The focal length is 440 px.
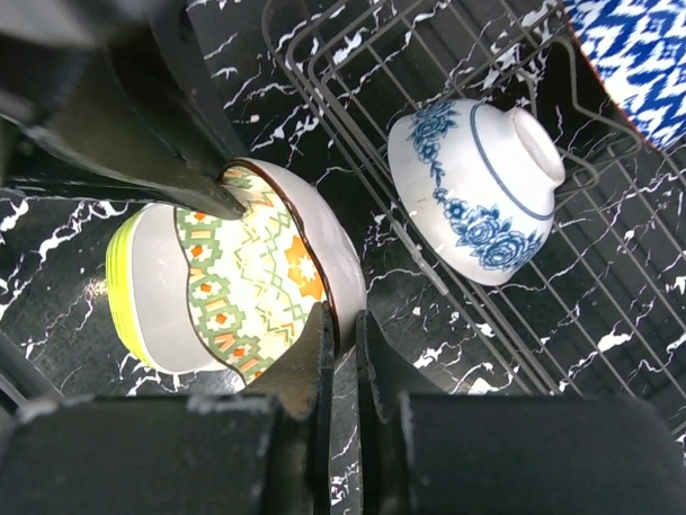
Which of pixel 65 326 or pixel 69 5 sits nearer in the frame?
pixel 69 5

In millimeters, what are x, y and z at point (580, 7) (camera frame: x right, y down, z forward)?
(127, -134, 231)

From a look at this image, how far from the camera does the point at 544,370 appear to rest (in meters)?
0.340

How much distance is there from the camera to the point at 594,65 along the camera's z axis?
22.5cm

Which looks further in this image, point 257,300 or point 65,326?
point 65,326

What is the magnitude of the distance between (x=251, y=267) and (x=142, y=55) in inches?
4.20

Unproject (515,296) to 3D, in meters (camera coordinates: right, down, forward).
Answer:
(0.133, 0.030, 0.336)

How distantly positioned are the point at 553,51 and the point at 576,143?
0.070 m

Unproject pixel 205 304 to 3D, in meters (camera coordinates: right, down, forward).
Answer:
(-0.060, 0.021, 0.195)

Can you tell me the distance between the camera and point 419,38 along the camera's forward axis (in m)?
0.319

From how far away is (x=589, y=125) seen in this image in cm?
32.4

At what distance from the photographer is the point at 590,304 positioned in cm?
33.6

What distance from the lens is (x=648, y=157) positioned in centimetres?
32.5

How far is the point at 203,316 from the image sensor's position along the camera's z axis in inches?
7.63

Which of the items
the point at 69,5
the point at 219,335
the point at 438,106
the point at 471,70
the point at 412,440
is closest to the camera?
the point at 412,440

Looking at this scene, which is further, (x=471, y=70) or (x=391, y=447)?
(x=471, y=70)

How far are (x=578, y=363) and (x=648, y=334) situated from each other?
0.194ft

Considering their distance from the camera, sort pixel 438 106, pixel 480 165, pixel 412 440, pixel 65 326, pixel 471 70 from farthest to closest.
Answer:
pixel 65 326
pixel 471 70
pixel 438 106
pixel 480 165
pixel 412 440

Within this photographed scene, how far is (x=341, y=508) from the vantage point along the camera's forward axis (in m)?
0.354

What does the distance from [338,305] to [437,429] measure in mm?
95

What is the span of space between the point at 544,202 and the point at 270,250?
14.7cm

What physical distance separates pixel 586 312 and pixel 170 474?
36.7 cm

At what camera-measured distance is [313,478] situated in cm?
8.1
